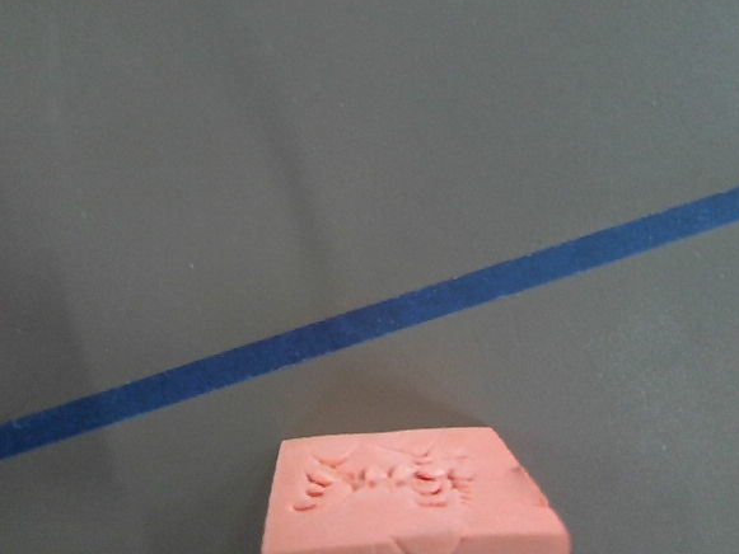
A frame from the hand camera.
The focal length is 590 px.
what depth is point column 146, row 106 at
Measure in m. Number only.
0.158
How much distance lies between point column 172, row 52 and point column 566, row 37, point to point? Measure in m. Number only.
0.108
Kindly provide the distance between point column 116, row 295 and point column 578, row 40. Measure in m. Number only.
0.146
